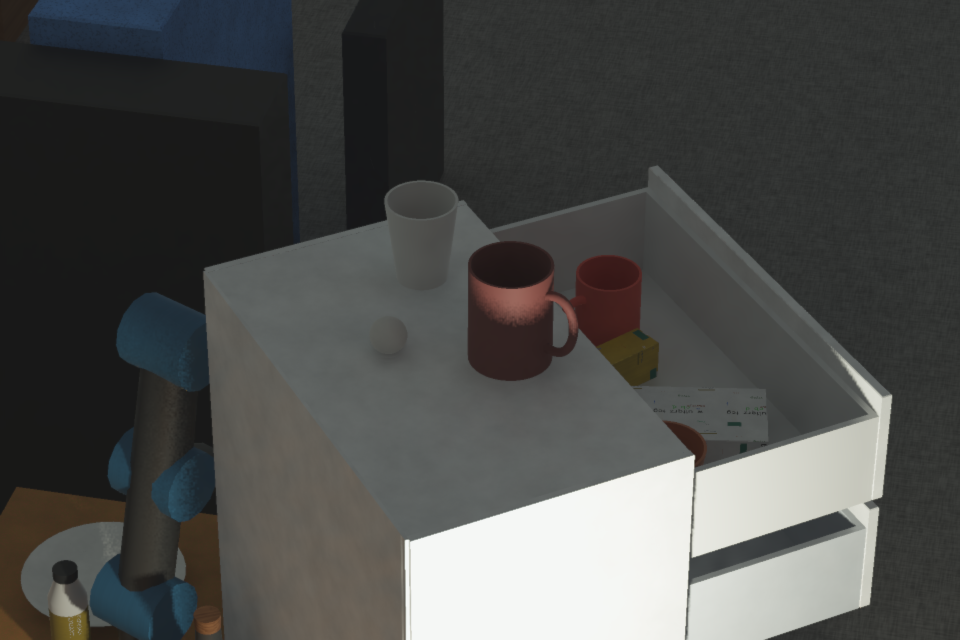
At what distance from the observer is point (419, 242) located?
10.704 feet

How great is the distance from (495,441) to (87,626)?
2.650ft

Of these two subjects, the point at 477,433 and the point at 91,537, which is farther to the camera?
the point at 91,537

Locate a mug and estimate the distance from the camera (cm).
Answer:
(514, 311), 312.2 cm

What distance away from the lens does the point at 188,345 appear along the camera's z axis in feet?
11.168

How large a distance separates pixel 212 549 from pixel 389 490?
0.912 meters

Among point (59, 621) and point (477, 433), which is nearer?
point (477, 433)

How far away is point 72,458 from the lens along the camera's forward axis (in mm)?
5114

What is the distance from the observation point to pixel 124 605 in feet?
11.666

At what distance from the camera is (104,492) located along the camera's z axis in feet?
16.866

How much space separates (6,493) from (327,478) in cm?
216.6

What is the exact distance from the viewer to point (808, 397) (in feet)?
10.830

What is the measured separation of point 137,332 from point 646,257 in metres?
0.603

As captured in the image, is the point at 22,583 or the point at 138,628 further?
the point at 22,583

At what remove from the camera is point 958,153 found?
6264mm

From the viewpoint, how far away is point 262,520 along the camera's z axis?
3.371 meters

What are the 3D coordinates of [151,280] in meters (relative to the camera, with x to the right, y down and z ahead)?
(-0.520, -0.063, 4.868)

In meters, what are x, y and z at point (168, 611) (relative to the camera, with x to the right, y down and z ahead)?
(-0.361, 0.338, 3.560)

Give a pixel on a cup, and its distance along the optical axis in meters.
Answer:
(421, 232), 3.253 meters
